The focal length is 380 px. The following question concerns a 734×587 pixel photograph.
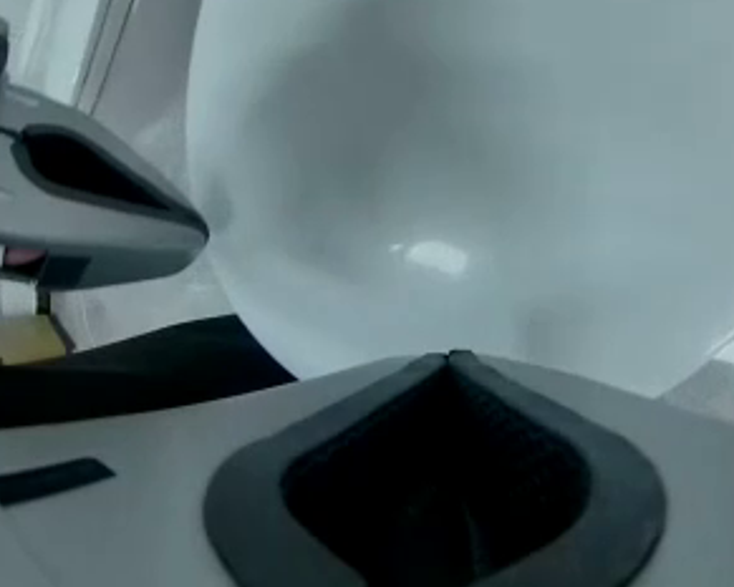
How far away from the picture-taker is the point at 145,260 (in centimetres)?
15.8

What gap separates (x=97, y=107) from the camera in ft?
1.88

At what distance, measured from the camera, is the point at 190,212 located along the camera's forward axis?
177mm

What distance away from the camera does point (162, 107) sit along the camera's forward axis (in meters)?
0.70

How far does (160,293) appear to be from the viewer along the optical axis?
1.25 meters

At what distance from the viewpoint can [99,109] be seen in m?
0.58

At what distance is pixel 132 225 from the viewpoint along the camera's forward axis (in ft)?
0.48

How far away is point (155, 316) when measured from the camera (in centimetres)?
129.6
